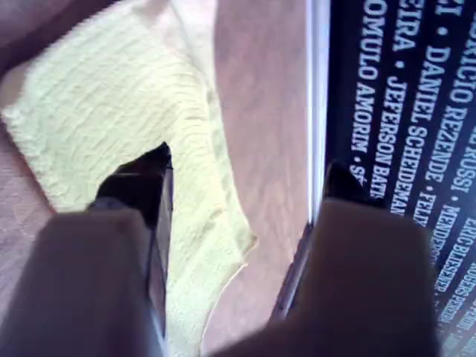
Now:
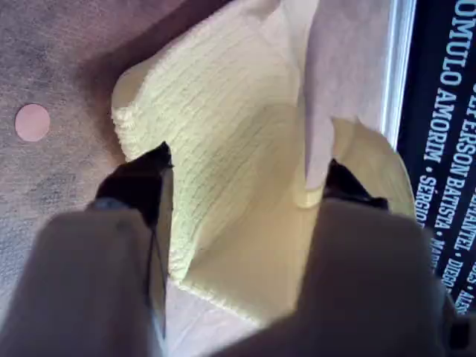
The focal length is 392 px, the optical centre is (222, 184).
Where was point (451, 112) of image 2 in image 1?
[372, 105]
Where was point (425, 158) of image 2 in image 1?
[353, 148]
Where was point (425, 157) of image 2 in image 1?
[352, 148]
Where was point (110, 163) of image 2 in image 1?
[0, 161]
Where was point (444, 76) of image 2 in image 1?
[362, 71]
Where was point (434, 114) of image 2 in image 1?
[357, 107]
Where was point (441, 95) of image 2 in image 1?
[361, 89]
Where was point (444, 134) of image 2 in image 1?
[367, 126]
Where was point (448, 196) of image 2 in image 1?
[376, 184]
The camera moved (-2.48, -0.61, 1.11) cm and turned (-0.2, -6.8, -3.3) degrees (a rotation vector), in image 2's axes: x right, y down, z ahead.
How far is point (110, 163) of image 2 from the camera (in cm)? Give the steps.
In image 1: (0, 161)
Lens distortion: small
With the camera's turn undone = (0, 161) rotated by (0.2, 6.8, 3.3) degrees = (59, 150)
Shift in x = 59 − 110 = -51 px
Pixels from centre = 59 − 222 = -163 px
Depth = (focal length × move right − pixels from centre × move ahead) / shift = (392 × (-2.48) − (-163) × 1.11) / (-51) = (-972.16 − (-180.93)) / (-51) = -791.23 / (-51) = 15.5 cm
